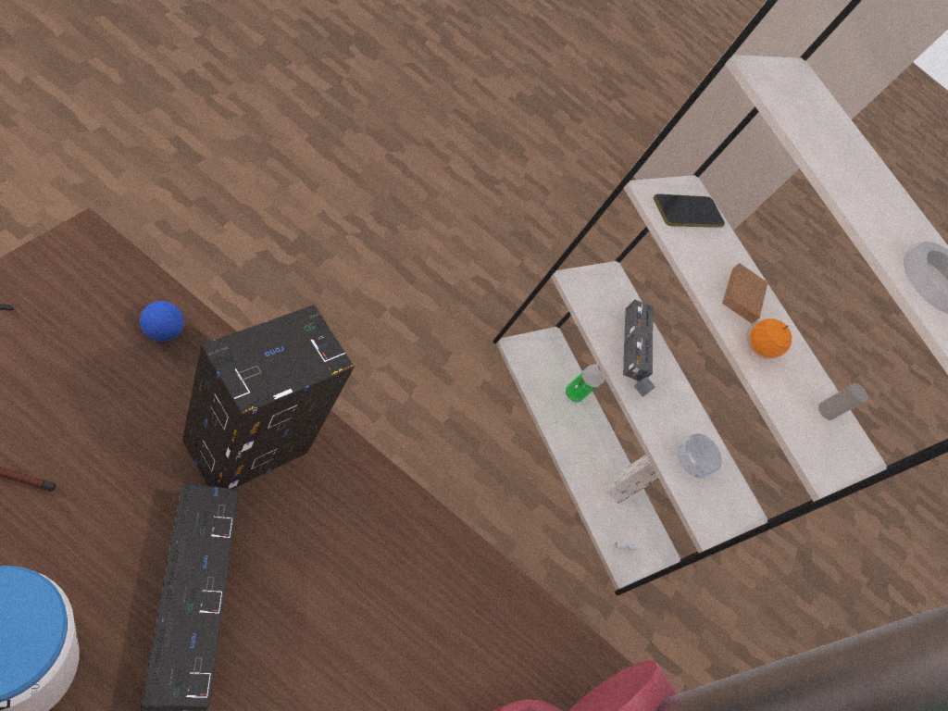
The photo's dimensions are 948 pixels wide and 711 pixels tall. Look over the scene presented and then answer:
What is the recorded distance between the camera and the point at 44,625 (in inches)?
18.42

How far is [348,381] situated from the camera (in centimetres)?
162.9

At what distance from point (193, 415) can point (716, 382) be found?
68.22 inches

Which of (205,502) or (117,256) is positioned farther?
(117,256)

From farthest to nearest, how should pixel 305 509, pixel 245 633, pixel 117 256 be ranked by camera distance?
pixel 117 256, pixel 305 509, pixel 245 633

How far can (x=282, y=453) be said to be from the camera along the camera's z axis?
27.02 inches

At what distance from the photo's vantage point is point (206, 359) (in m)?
0.556

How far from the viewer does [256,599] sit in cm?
65.1

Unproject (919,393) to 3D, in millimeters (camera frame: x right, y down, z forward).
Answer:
(1490, 128, 2462)

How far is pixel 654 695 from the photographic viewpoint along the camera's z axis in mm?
488

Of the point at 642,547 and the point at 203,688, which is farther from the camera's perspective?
the point at 642,547

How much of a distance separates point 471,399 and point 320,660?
1.108 m

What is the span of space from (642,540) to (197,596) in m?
1.294

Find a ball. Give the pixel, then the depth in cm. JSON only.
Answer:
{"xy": [161, 321], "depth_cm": 70.7}

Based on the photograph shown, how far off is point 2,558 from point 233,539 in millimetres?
178

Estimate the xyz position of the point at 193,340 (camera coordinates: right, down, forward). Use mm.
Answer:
(-286, -16, 750)

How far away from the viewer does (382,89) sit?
2.160 m

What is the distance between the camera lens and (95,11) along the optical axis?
1.874 meters
